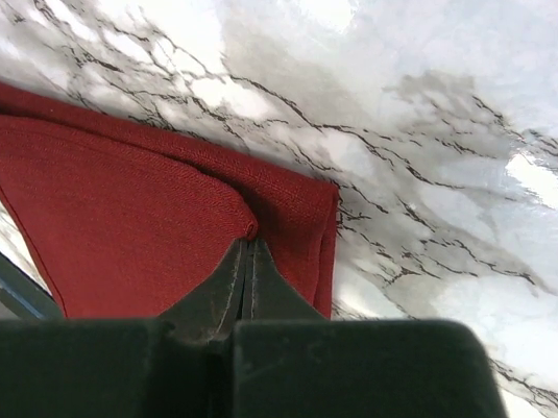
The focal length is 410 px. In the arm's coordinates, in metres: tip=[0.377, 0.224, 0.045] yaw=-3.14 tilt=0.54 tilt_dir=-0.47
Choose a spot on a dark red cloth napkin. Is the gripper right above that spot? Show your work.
Dark red cloth napkin: at (128, 210)
Going straight down, the gripper lands at: (267, 225)
Error right in the picture ≈ -0.084 m
Error up in the picture ≈ -0.027 m (as if seen from straight overhead; perspective puts the point's pixel above the landing spot)
Picture right, in the arm's axes = (cos(yaw), sin(yaw)) = (cos(-3.14), sin(-3.14)) = (-1.000, -0.002)
Picture up, in the arm's axes = (-sin(yaw), cos(yaw)) = (0.002, -1.000)
Move = error right · picture right + error up · picture up = -0.084 · (-1.000, -0.002) + (-0.027) · (0.002, -1.000) = (0.084, 0.027) m
Goal = tip + move = (0.377, 0.224) + (0.084, 0.027) = (0.461, 0.251) m
Distance to move = √(0.084² + 0.027²) = 0.088 m
Lined up (within 0.02 m)? 0.088 ≥ 0.02, so no
